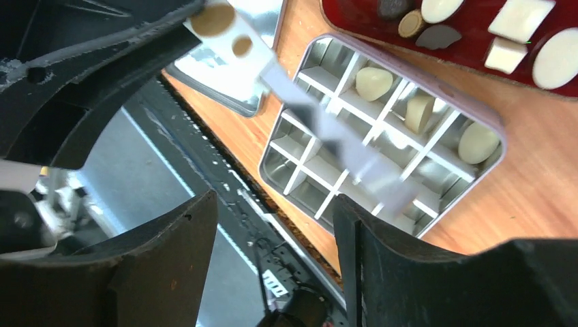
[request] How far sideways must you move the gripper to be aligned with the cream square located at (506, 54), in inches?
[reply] That's 6.4 in right.
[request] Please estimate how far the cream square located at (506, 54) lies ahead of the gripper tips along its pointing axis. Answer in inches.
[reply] Still 4.3 in.
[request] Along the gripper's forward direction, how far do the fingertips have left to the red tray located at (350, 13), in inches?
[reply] 8.1 in forward.
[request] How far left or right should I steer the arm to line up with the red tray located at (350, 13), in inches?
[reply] Roughly 2.6 in right.
